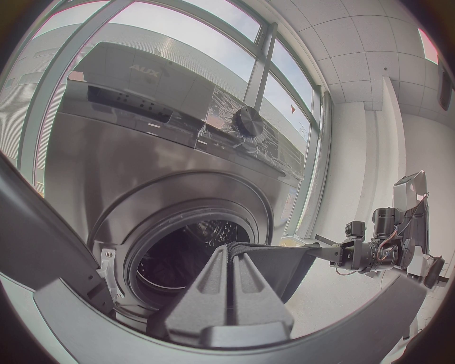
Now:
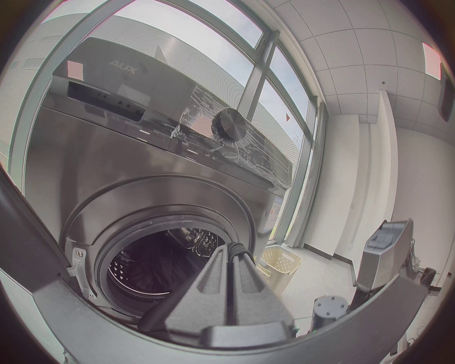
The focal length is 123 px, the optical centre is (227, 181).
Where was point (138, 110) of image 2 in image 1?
[166, 111]
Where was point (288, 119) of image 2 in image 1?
[293, 110]
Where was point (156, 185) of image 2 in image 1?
[186, 182]
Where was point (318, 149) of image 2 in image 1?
[326, 139]
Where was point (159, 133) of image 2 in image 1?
[186, 132]
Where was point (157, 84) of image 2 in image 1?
[180, 86]
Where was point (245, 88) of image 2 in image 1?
[249, 83]
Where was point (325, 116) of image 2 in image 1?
[330, 105]
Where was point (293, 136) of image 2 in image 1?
[299, 127]
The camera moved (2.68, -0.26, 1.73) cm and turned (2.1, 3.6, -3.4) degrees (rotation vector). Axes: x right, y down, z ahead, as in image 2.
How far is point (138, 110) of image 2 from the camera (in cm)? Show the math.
In image 1: (166, 111)
Lens distortion: too large to triangulate
Depth ≈ 11.9 cm
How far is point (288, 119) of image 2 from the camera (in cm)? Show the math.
In image 1: (293, 110)
Lens distortion: too large to triangulate
Depth ≈ 150.8 cm
